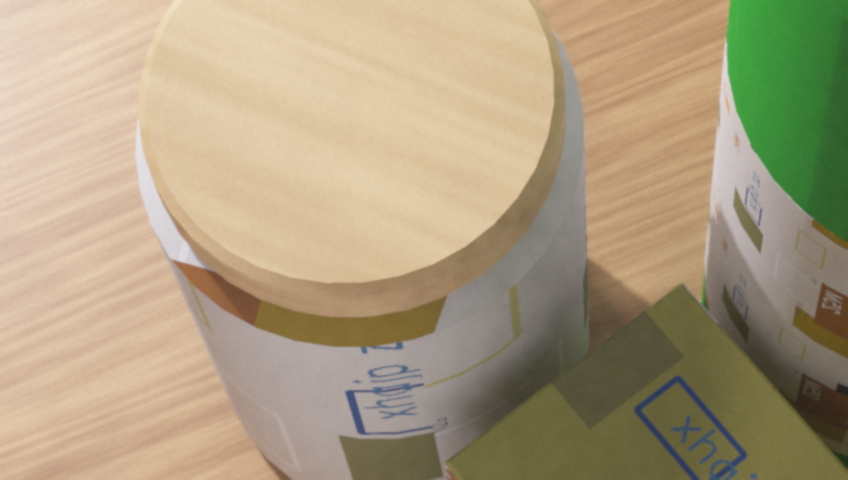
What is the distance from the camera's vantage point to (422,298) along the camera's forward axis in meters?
0.481

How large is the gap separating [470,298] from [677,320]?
0.189 feet

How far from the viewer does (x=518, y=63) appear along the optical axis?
48.7 centimetres

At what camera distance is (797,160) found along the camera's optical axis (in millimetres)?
443

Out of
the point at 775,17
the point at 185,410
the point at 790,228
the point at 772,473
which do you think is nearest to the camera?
the point at 775,17

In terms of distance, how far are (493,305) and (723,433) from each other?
59mm

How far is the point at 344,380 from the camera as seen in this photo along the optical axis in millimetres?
508

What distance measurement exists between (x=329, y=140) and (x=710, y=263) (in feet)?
0.355

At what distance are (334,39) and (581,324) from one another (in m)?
0.112

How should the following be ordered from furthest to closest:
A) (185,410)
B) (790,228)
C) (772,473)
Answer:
(185,410)
(772,473)
(790,228)

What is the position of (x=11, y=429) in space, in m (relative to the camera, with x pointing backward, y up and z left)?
(-0.617, -0.045, 0.099)

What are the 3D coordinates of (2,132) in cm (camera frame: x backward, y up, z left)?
(-64.6, 2.7, 10.6)

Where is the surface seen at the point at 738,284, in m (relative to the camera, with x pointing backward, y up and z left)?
(-0.524, -0.009, -0.064)

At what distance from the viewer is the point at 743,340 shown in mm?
545

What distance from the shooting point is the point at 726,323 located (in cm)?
55.3

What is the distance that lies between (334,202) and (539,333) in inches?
2.76

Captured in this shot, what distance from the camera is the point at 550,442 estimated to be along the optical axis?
51.9 centimetres

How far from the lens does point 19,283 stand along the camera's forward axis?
630 millimetres

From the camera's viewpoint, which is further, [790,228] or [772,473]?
[772,473]

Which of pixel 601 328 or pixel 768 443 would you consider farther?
pixel 601 328

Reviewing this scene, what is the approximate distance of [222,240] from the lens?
1.567 feet

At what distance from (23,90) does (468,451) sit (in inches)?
7.43
